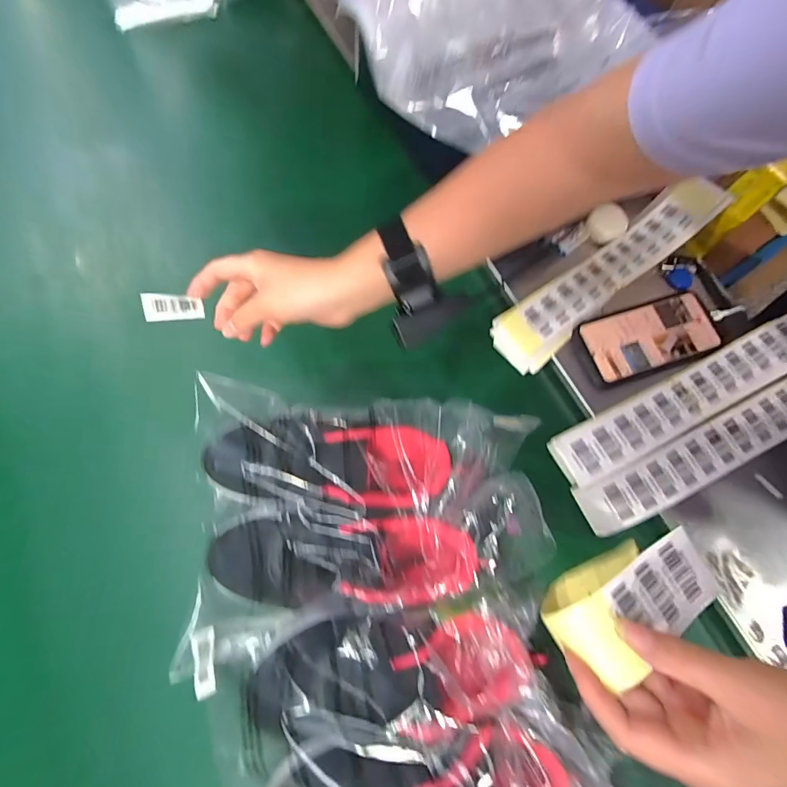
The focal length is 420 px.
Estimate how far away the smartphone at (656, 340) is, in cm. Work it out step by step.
Opposite edges: (584, 360), (711, 318)
Real span across the view: about 15.5 cm
Span in pixels = sqrt((711 - 584)^2 + (360 - 318)^2) = 134 px
Distance = focal length * real span / span in pixels = 420 * 15.5 / 134 = 48.6 cm
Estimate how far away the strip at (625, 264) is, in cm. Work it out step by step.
Opposite edges: (503, 356), (707, 180)
Real span across the view: about 32.8 cm
Span in pixels = sqrt((707 - 503)^2 + (356 - 180)^2) = 269 px
Distance = focal length * real span / span in pixels = 420 * 32.8 / 269 = 51.2 cm
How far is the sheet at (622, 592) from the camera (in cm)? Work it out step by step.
Opposite edges: (684, 531), (576, 656)
Real span across the view: about 12.4 cm
Span in pixels = sqrt((684 - 576)^2 + (656 - 531)^2) = 165 px
Distance = focal length * real span / span in pixels = 420 * 12.4 / 165 = 31.6 cm
